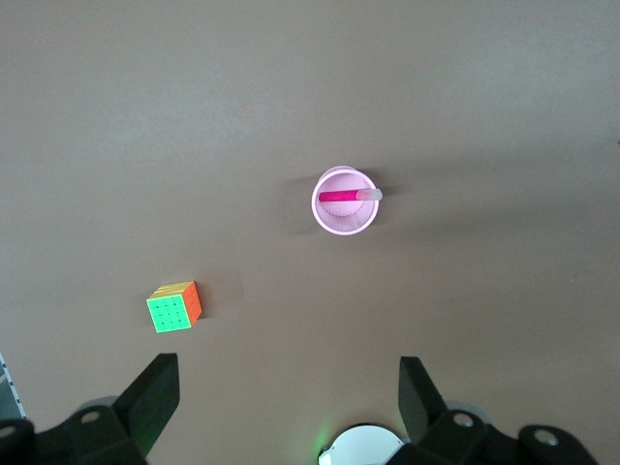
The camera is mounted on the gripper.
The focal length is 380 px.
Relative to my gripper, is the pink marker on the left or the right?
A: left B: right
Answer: B
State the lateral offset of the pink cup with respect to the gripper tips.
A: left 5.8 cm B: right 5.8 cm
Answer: B
